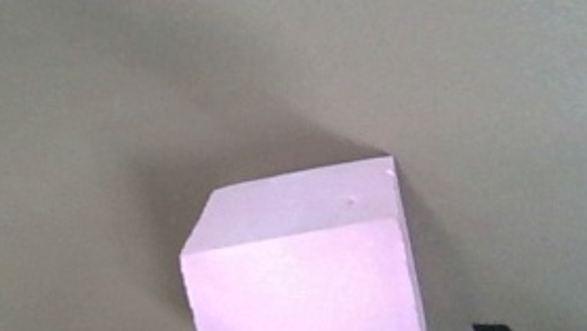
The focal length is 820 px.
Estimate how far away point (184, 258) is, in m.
0.228
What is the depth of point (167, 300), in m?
0.296
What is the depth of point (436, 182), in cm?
27.8
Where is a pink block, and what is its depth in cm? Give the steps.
Location: (308, 300)
Edges: (193, 326), (416, 282)
Size in the image = √((416 − 193)² + (326 − 282)²) = 227 px
Real size ≈ 6.4 cm
Distance from the camera = focal length × real size ÷ size in the image = 820 × 6.4 ÷ 227 = 23.1 cm
